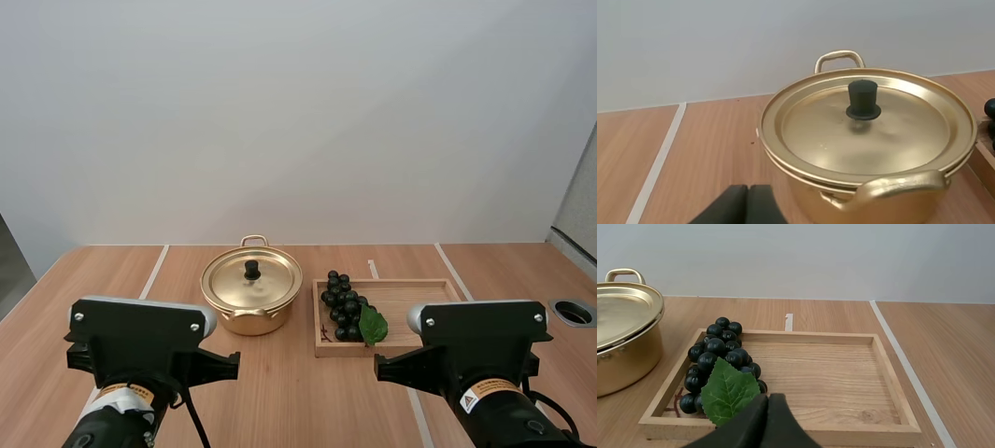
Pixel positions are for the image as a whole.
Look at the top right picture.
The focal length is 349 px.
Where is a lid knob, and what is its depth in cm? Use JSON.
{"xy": [864, 99], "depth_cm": 26.9}
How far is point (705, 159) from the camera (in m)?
0.384
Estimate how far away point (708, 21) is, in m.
0.444
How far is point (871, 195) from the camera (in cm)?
19.9
